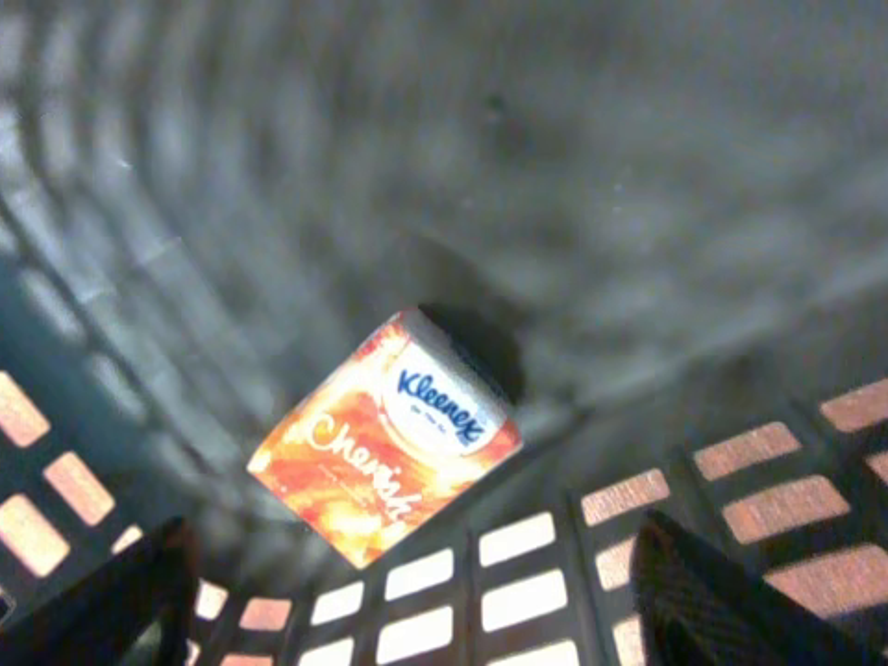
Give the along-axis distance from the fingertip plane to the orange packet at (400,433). 3.0in.
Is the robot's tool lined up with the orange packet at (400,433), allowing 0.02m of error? Nope.
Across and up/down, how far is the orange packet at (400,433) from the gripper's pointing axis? Left 0.2in and down 1.3in.
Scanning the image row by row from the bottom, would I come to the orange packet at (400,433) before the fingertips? Nope.
